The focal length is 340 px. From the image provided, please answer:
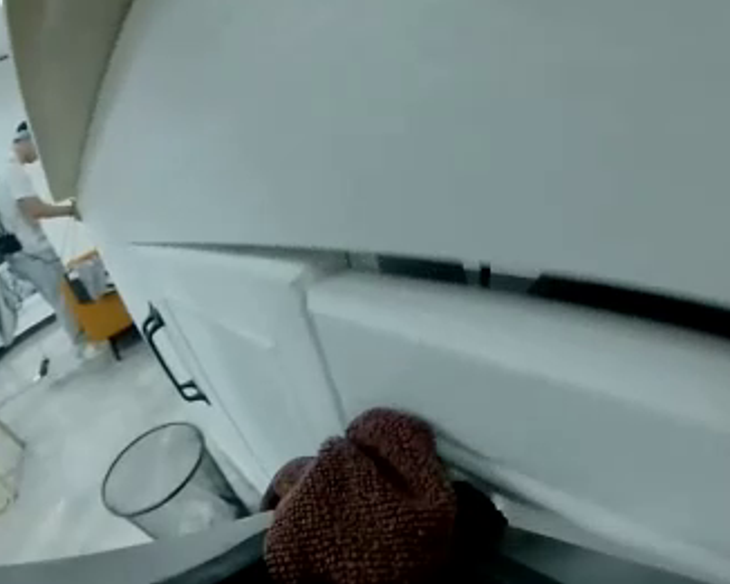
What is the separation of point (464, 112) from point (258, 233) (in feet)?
0.207

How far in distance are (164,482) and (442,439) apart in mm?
759

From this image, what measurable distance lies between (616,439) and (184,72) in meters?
0.120

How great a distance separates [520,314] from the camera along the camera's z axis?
5.0 centimetres

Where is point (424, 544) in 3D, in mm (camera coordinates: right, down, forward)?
(14, 56, 62)

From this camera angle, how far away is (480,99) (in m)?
0.037

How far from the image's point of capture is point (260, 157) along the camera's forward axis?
0.071 meters

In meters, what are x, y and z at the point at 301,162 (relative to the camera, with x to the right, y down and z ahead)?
(-0.012, -0.025, 0.064)

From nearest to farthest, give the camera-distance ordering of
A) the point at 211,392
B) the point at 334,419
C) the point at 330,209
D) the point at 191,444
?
1. the point at 330,209
2. the point at 334,419
3. the point at 211,392
4. the point at 191,444

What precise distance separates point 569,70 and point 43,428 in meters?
2.095

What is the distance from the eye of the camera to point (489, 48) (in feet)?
0.111

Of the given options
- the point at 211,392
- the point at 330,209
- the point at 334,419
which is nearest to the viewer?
the point at 330,209

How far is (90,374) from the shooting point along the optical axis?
5.048 feet

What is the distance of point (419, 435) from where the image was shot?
0.275 feet

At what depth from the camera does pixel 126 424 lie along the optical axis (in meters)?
1.073

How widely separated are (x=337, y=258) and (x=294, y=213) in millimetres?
15

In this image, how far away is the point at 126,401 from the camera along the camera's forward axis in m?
1.205

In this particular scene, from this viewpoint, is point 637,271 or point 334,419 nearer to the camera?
point 637,271

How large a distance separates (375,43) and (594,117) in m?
0.030

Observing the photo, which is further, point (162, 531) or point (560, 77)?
point (162, 531)

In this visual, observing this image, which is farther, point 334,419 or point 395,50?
point 334,419

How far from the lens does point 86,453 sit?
97.7 centimetres

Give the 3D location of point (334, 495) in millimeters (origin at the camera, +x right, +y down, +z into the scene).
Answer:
(-7, 47, 69)
